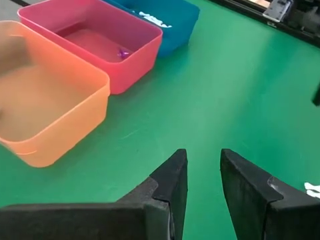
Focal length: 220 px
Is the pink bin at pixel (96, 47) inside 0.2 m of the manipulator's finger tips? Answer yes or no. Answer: no
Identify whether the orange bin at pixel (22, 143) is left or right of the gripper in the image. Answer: left
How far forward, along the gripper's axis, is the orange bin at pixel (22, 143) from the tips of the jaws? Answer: 8.3 cm
